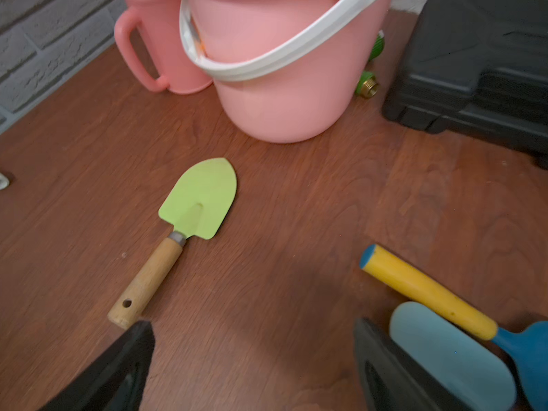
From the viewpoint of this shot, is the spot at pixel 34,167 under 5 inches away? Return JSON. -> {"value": false}
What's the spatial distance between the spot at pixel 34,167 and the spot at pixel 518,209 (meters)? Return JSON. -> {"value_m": 0.591}
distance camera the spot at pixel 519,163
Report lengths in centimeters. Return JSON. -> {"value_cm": 27.4}
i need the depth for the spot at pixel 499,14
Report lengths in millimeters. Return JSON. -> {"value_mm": 274}
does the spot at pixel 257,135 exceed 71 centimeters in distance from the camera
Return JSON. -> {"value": false}
